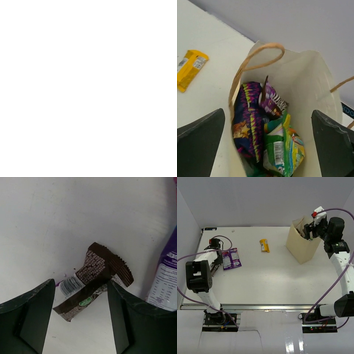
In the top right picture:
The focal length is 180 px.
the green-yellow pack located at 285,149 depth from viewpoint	27 centimeters
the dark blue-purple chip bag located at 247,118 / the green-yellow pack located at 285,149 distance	9 centimeters
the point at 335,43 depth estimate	47 centimeters
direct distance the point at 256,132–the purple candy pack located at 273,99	8 centimeters
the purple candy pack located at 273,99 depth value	36 centimeters
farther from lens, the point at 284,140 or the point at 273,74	the point at 273,74
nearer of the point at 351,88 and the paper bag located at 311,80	the paper bag located at 311,80
